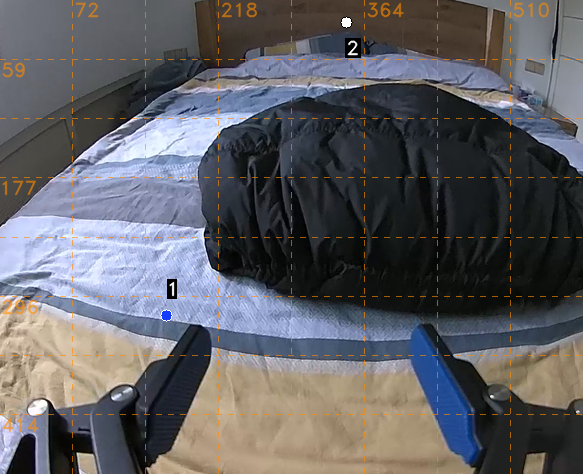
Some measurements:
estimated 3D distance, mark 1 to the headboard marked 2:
1.86 metres
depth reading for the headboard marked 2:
1.56 metres
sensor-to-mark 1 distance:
0.36 metres
